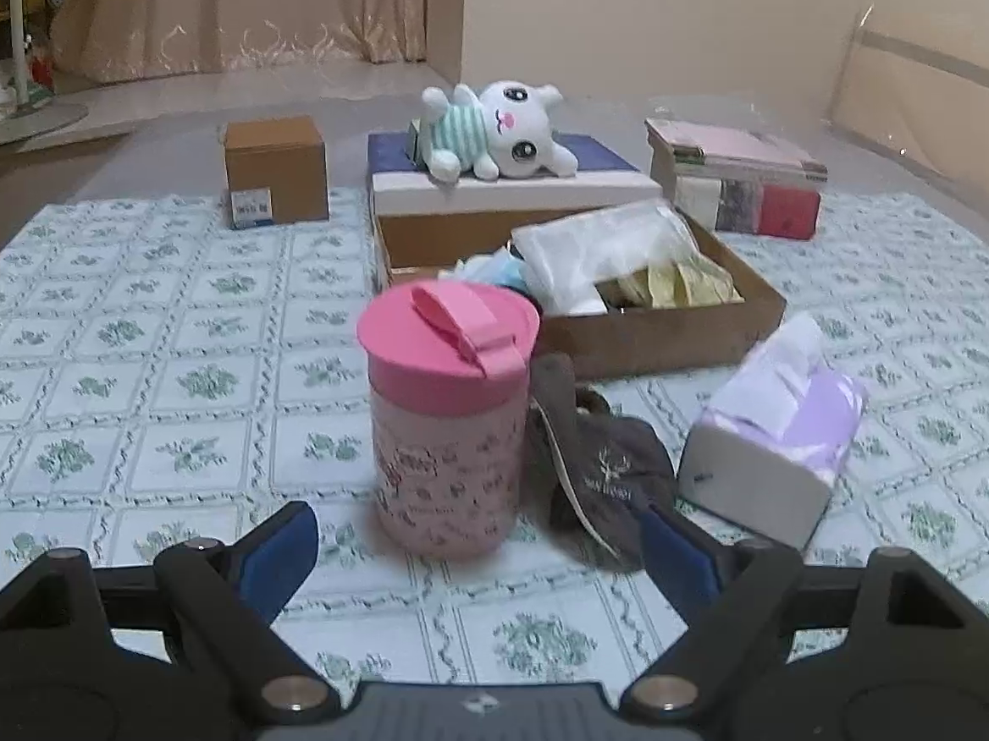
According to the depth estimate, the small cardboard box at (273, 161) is 0.683 m from the camera.
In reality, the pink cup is 0.076 m wide.
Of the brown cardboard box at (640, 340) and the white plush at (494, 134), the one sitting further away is the white plush.
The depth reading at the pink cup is 0.292 m.
